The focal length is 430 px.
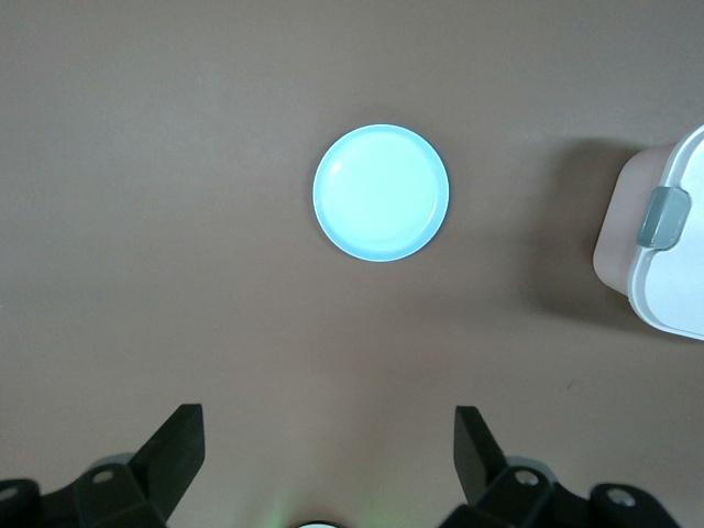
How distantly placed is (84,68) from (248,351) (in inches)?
18.01

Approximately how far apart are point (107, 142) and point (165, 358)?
32.8 cm

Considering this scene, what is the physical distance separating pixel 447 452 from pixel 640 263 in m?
0.407

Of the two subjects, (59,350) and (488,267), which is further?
(59,350)

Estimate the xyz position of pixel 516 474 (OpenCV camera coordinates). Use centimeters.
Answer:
(4.1, 5.2, 10.7)

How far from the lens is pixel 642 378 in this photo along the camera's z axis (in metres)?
0.647

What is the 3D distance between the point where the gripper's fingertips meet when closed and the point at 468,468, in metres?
0.055

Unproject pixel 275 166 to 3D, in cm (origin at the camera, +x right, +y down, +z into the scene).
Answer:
(-11.2, -14.3, 59.8)

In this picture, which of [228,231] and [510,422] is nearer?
[228,231]

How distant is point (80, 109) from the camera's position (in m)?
0.589

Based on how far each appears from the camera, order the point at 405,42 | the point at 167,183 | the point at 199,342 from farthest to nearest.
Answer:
the point at 199,342 > the point at 167,183 > the point at 405,42

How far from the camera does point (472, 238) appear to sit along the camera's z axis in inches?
24.07

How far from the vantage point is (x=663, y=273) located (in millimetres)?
457

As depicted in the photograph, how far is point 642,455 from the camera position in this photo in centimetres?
67.3

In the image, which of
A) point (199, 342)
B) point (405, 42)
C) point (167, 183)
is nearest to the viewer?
point (405, 42)

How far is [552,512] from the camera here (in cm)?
9.7

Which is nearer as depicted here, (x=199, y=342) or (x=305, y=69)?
(x=305, y=69)

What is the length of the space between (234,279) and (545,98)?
503 mm

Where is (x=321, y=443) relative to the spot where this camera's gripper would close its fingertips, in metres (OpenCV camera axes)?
(-0.044, 0.219, 0.519)

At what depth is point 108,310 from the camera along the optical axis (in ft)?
2.123

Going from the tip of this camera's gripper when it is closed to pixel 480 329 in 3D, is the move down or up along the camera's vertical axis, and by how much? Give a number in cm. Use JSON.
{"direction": "down", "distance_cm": 2.9}

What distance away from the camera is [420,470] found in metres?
0.688

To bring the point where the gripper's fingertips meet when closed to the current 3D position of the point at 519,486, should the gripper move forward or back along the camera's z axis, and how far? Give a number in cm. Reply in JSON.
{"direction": "back", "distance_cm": 6.2}

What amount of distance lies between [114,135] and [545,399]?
29.39 inches

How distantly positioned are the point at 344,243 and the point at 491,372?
29.9cm

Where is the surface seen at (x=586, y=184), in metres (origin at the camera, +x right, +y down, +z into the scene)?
(0.323, -0.118, 0.592)

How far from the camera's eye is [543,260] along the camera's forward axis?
61.5cm
